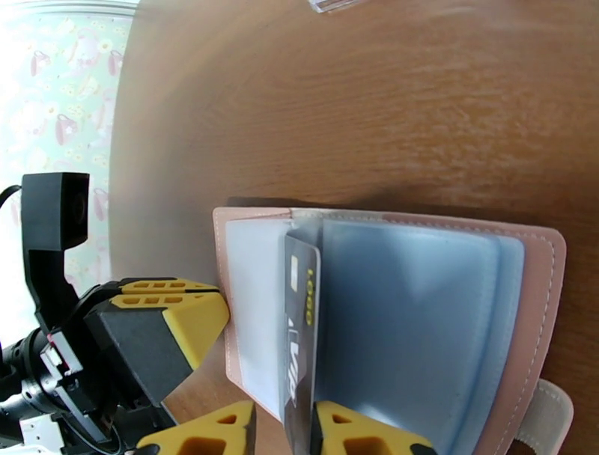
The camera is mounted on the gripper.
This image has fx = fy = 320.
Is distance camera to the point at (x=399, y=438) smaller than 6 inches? Yep.
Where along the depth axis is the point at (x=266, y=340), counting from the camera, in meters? ~0.143 meters.
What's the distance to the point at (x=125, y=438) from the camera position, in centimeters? ~29.0 centimeters.
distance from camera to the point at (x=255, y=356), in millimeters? ~155 millimeters.
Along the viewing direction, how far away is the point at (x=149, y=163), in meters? ~0.281 meters.
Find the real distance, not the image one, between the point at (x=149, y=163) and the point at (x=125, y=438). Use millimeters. ~328 millimeters.
